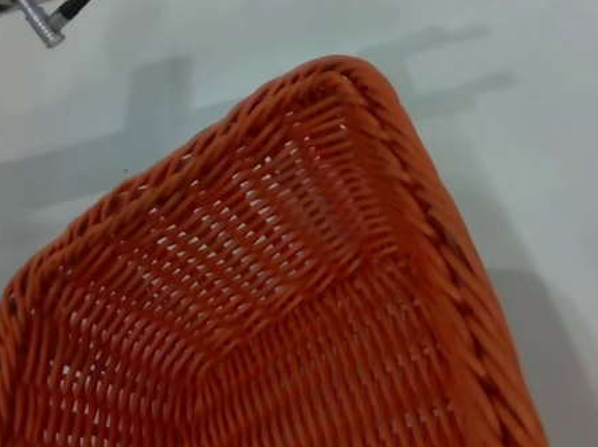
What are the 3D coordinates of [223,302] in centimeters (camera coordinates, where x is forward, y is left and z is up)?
(41.5, 3.8, -4.0)

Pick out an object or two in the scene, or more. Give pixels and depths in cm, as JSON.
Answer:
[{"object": "orange basket", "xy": [299, 313], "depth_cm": 41.7}]

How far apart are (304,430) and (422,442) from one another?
0.183ft

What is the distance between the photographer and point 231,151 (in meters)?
0.38

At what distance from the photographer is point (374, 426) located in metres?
0.35

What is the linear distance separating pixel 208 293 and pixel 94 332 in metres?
0.06

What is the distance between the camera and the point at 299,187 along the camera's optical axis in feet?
1.29

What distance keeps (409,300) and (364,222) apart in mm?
44

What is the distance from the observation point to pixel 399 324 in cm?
38.2

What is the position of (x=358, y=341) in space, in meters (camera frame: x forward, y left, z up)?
(0.388, -0.028, -0.056)

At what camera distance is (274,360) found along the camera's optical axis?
40.2cm

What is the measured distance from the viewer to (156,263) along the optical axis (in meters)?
0.39

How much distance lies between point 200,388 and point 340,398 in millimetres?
78

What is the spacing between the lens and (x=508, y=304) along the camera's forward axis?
38.8cm

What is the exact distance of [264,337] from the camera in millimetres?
417
